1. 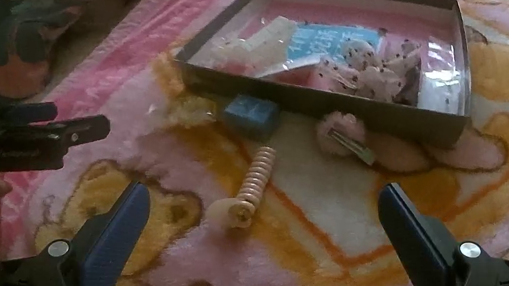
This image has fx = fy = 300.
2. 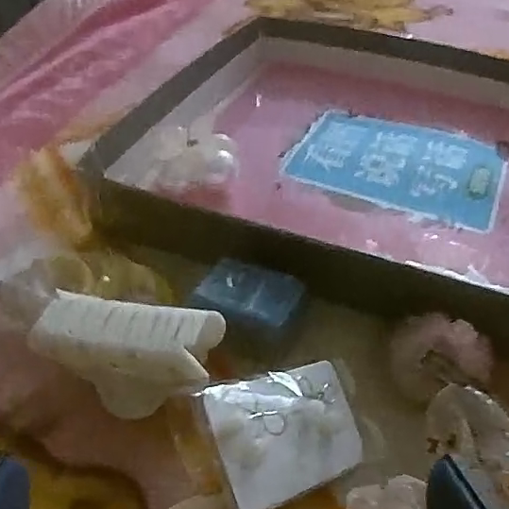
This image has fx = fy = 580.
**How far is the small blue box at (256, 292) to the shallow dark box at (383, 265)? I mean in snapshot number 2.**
Straight line: 52 mm.

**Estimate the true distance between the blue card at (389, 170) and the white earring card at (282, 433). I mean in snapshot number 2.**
That's roughly 194 mm.

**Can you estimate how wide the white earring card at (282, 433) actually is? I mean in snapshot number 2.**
It's about 41 mm across.

